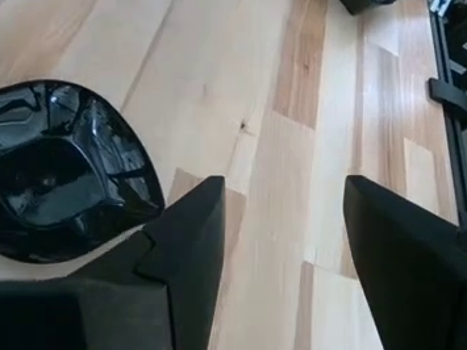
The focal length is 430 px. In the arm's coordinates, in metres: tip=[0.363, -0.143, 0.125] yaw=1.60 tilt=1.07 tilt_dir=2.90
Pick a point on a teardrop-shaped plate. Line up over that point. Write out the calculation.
Teardrop-shaped plate: pixel (44, 166)
Going straight down, the gripper lands at: (152, 315)
Error right in the image ≈ -0.065 m
Error up in the image ≈ 0.051 m
Image right, in the arm's axes = (cos(yaw), sin(yaw)) = (cos(1.60), sin(1.60)) = (-0.029, 1.000)
Image up, in the arm's axes = (-sin(yaw), cos(yaw)) = (-1.000, -0.029)
Move = error right × image right + error up × image up = -0.065 × (-0.029, 1.000) + 0.051 × (-1.000, -0.029) = (-0.049, -0.066) m
Target = tip + move = (0.363, -0.143) + (-0.049, -0.066) = (0.314, -0.209) m
Distance to move = √((-0.049)² + (-0.066)²) = 0.082 m
Already lined up (within 0.02 m)? 0.082 ≥ 0.02, so no
